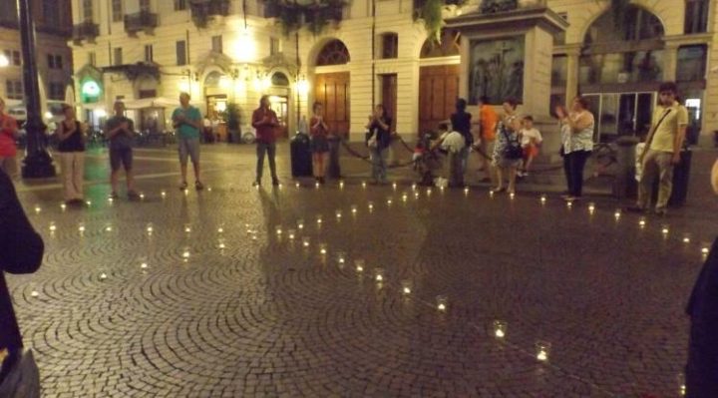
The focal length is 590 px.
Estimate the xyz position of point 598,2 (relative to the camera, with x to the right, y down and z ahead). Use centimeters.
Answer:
(1088, -891, 2656)

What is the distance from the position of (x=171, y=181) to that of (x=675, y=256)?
1053 cm

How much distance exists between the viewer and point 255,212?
8930 mm

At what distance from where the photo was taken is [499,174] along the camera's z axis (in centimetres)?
1098

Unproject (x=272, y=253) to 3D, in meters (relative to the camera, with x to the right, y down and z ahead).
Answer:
(-0.93, 0.59, 6.29)

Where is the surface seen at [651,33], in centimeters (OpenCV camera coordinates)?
(1318, -746, 2638)

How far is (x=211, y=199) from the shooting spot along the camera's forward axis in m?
10.5

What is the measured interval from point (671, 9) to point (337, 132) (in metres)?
18.6

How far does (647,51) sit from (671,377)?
26.7 m

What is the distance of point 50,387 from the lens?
10.7 feet

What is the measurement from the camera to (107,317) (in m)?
4.34

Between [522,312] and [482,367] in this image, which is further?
[522,312]

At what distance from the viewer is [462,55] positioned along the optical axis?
13.9 meters

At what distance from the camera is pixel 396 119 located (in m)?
33.1

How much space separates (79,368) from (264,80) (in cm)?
3232

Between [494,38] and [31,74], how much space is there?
34.4ft

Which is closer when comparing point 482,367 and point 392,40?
point 482,367

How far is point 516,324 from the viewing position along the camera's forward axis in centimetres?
416

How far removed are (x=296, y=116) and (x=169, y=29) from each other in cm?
979

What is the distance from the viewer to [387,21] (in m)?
32.4

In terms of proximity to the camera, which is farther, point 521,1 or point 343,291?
point 521,1

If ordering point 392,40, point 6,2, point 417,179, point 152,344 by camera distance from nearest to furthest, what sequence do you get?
point 152,344 < point 417,179 < point 392,40 < point 6,2

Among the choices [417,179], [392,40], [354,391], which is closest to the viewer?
[354,391]
